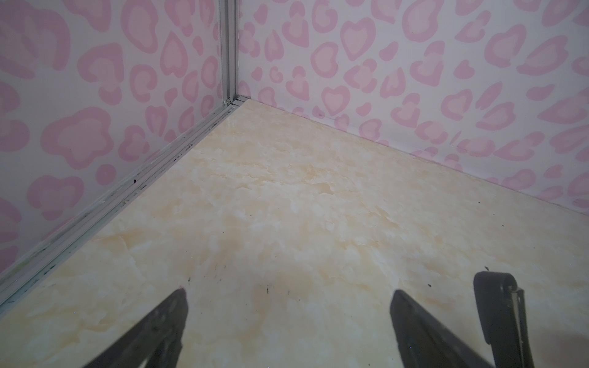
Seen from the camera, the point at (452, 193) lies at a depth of 18 inches.
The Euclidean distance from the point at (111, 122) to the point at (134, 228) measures 7 inches.
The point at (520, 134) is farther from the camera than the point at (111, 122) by 5 inches.
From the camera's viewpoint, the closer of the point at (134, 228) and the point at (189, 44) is the point at (134, 228).
